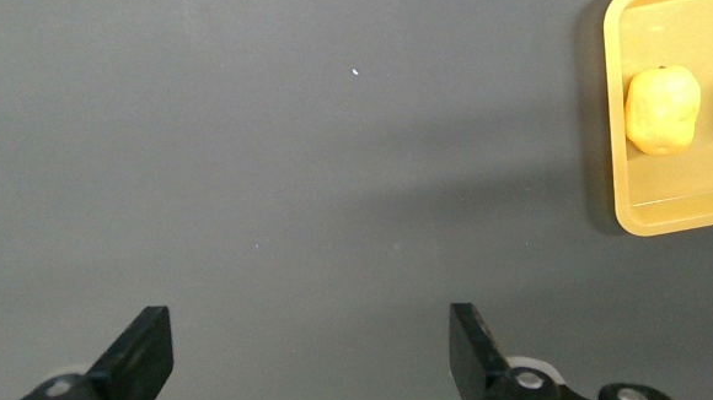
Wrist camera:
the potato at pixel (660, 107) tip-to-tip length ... 8.8 cm
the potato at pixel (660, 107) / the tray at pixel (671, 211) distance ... 13.5 cm
